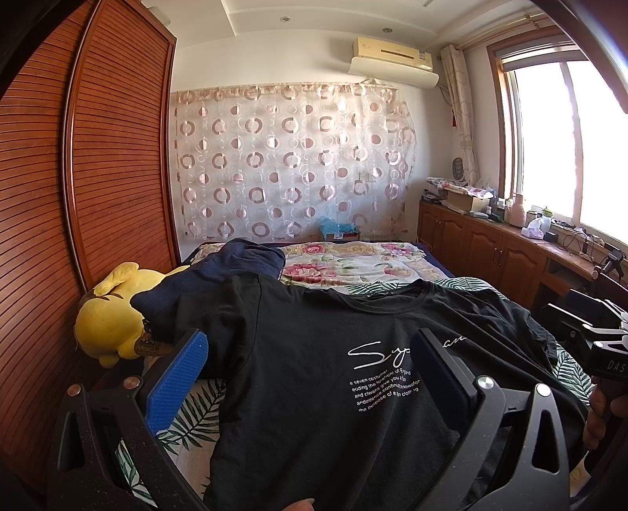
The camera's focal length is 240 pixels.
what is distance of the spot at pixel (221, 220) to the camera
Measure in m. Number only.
2.07
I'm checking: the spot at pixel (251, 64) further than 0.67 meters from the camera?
Yep
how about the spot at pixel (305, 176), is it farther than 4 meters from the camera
Nope
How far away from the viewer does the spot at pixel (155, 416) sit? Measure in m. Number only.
0.06
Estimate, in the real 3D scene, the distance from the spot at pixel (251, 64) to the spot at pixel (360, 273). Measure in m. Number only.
2.06
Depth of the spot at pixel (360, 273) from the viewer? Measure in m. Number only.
1.20
